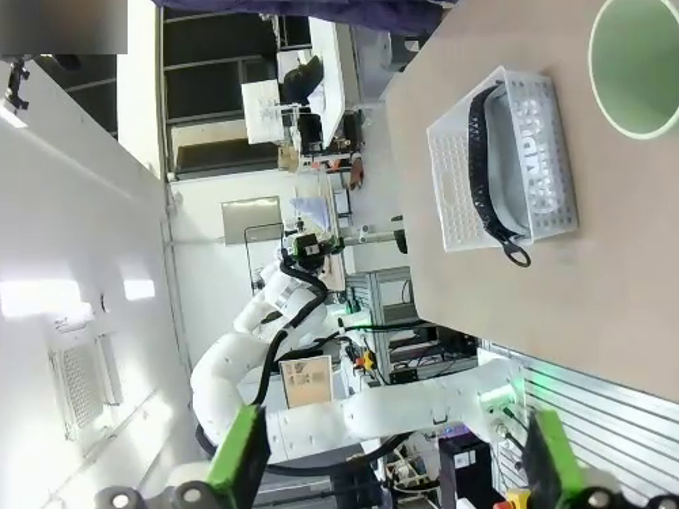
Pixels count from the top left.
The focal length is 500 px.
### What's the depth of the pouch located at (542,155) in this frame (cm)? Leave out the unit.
56

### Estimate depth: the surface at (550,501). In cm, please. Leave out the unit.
10

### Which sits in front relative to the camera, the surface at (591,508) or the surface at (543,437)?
surface at (591,508)

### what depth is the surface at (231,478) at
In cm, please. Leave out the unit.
10

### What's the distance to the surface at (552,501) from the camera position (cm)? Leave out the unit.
9

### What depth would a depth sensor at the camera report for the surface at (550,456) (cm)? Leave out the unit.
10

